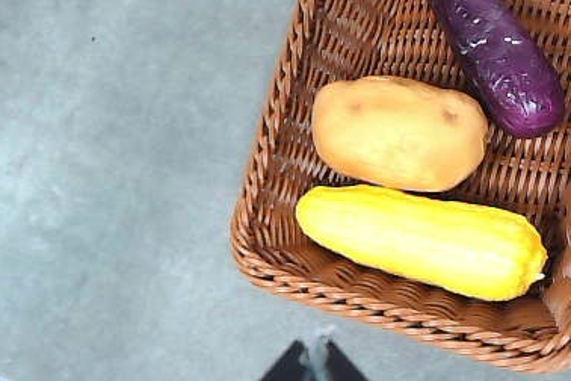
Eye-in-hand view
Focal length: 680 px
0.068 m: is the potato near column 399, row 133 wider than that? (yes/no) No.
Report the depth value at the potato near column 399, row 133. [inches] Looks like 13.1 in.
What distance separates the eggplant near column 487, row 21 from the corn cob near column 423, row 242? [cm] I get 11.6 cm.
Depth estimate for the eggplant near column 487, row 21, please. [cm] Estimated at 34.4 cm.
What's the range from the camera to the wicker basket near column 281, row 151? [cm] Maybe 37.4 cm.
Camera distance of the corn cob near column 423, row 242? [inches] Estimated at 13.3 in.
